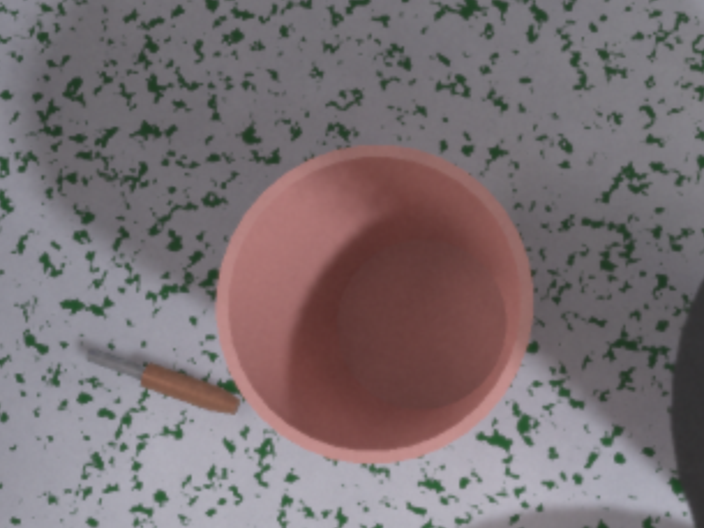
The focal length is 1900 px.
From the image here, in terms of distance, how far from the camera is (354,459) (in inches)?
18.02

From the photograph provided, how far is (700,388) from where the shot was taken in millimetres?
288

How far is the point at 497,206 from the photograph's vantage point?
0.457m

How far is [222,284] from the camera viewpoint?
1.535 feet

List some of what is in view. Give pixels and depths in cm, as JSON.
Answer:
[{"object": "plug", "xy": [169, 383], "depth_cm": 54.5}, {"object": "cup", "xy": [375, 303], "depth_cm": 54.0}]
